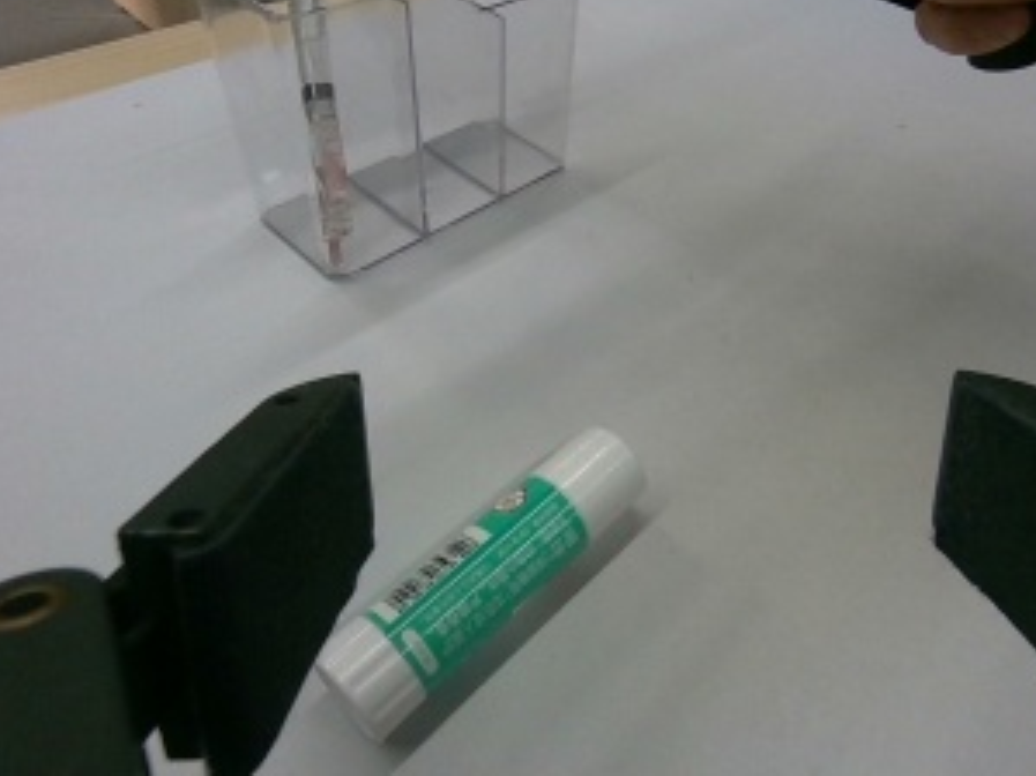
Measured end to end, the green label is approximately 0.053 meters.
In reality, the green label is 0.023 meters wide.
